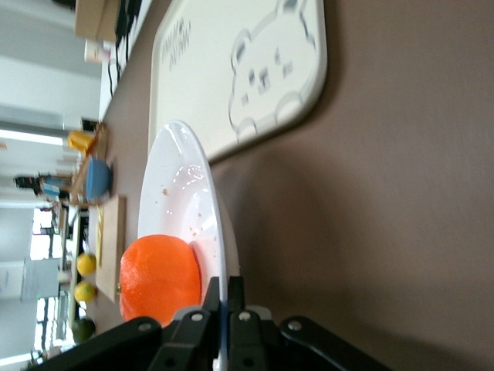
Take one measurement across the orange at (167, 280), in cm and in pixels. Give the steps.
True size ≈ 5.8 cm
Opposite edges: (120, 280), (200, 280)
Size in pixels = 200 - 120 = 80 px
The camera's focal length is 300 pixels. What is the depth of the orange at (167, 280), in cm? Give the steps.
Distance = focal length · true size / size in pixels = 300 · 5.8 / 80 = 21.8 cm
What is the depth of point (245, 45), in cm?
27.1
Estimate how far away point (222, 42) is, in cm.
31.0
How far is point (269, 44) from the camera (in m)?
0.237
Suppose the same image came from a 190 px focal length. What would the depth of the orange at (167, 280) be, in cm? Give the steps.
Distance = focal length · true size / size in pixels = 190 · 5.8 / 80 = 13.8 cm
